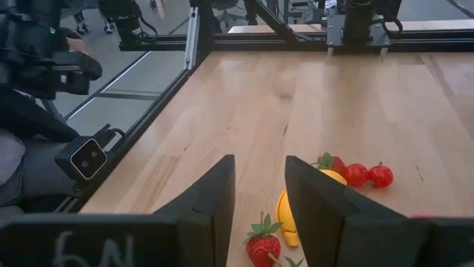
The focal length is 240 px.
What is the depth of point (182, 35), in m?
0.68
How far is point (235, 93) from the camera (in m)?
0.47
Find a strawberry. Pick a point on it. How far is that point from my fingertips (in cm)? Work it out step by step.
Where the fingertips would meet: pixel (259, 173), depth: about 10.9 cm
Strawberry: pixel (264, 247), depth: about 21.7 cm
Forward = object depth - fingertip depth = 21.7 - 10.9 = 10.8 cm
Right of the fingertips: about 1.5 cm
Down from the fingertips: about 8.5 cm
Total distance = sqrt(forward^2 + right^2 + down^2) = sqrt(10.8^2 + 1.5^2 + 8.5^2) = 13.8 cm
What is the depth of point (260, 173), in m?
0.32
